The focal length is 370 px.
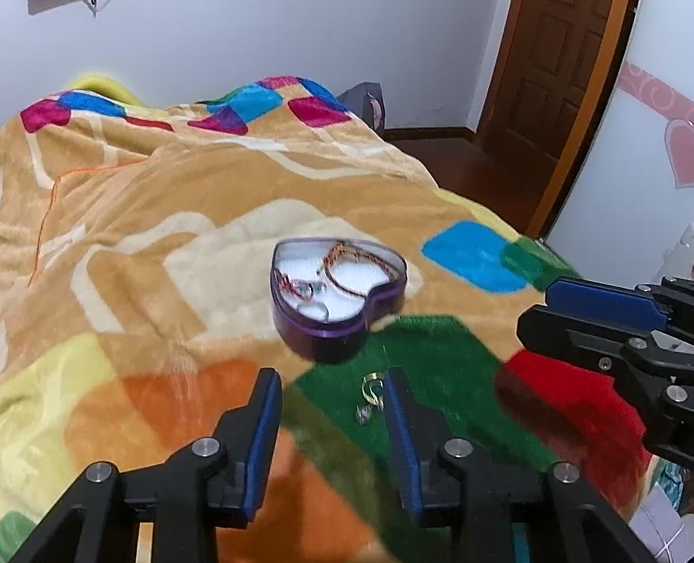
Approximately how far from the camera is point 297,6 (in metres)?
1.163

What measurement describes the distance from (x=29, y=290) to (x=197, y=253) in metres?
0.196

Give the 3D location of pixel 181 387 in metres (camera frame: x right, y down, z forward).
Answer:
(-0.098, 0.062, 0.193)

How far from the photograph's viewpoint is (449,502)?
6.2cm

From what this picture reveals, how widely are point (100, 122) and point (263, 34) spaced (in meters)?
1.047

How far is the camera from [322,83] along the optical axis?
1495 millimetres

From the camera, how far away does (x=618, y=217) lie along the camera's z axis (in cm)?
92.7

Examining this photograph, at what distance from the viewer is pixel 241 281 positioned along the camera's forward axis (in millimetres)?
279

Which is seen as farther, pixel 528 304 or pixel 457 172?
pixel 457 172

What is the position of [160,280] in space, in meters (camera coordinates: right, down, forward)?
(-0.144, -0.002, 0.257)

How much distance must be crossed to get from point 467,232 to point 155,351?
30.2 centimetres

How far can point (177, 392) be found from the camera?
0.189 metres

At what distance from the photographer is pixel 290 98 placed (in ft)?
2.310

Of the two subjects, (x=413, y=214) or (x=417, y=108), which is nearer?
(x=413, y=214)

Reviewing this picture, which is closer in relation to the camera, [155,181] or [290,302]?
[290,302]

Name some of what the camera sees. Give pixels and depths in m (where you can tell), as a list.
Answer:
- wooden door [564, 24]: 1.247 m
- blanket [108, 236]: 0.280 m
- purple heart-shaped tin [337, 296]: 0.249 m
- red braided bracelet [353, 268]

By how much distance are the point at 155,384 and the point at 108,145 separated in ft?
1.520

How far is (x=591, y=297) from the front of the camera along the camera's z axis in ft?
0.436
